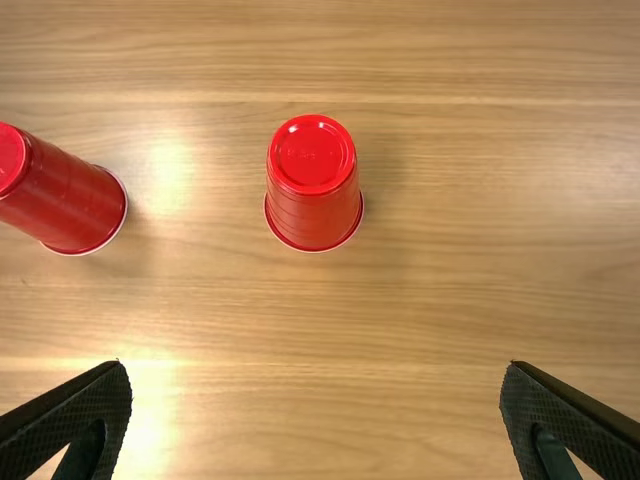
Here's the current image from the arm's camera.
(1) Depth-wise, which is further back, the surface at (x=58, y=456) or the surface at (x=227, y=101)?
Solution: surface at (x=227, y=101)
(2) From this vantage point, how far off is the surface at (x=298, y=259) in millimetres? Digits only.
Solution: 370
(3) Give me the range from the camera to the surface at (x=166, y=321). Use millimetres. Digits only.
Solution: 358
